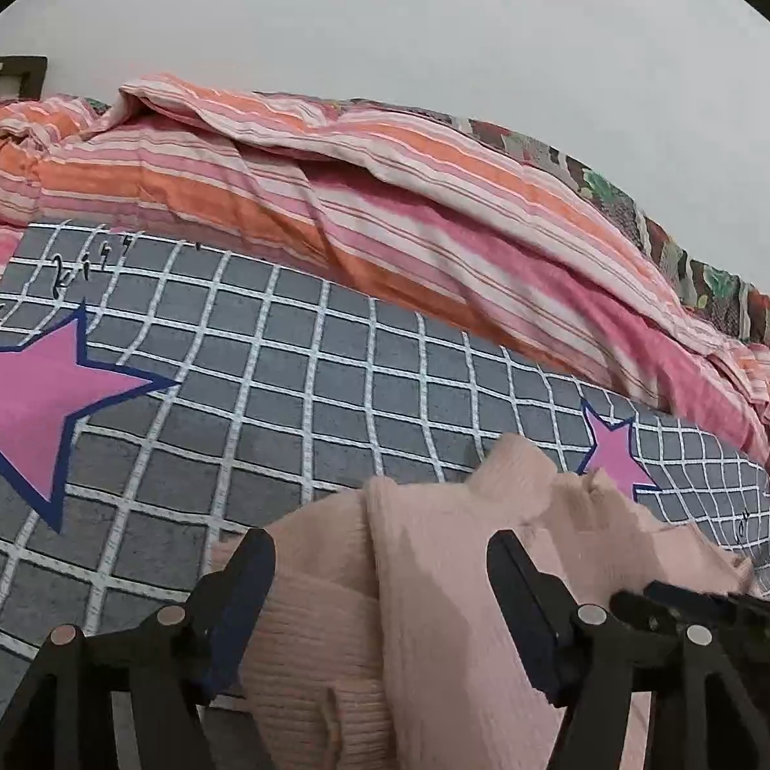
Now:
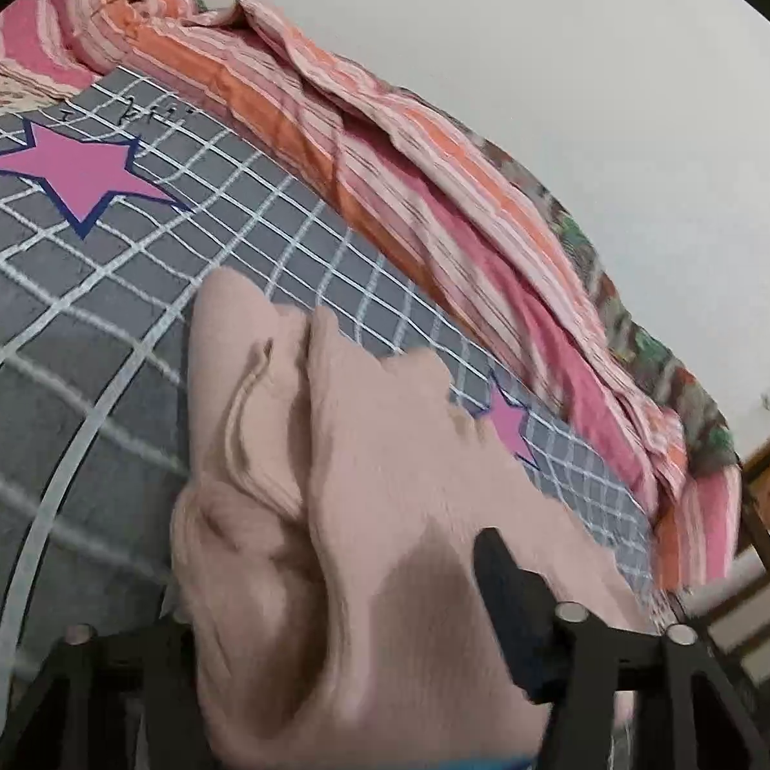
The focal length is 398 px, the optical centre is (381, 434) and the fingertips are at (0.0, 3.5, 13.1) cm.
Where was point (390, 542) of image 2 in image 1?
out of view
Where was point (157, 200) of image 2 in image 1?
[129, 395]
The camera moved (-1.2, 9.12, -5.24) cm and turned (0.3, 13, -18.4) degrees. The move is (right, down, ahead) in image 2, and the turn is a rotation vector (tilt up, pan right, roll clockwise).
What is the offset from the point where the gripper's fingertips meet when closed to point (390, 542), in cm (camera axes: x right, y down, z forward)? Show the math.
Same point in image 1: out of view, so can't triangulate
Estimated depth ≈ 11.3 cm
Right of the camera = (x − centre x) × depth ÷ focal length = (390 − 381) × 11.3 ÷ 398 = 0.3 cm
Down from the camera = (y − centre y) × depth ÷ focal length = (542 − 434) × 11.3 ÷ 398 = 3.1 cm
Offset = (right, down, depth) − fingertips = (0.3, 3.1, 11.3) − (0.0, 3.5, 13.1) = (0.3, -0.4, -1.8) cm
Would the fingertips close on that exact spot? yes
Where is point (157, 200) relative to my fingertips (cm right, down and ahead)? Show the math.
Same point in image 1: (129, 395)
Lens distortion: too large to triangulate
Estimated depth ≈ 20.9 cm
Right of the camera ≈ -15.6 cm
Down from the camera ≈ -16.3 cm
Offset = (right, down, depth) − fingertips = (-15.6, -16.3, 20.9) − (0.0, 3.5, 13.1) = (-15.6, -19.8, 7.8) cm
Would the fingertips close on that exact spot? no
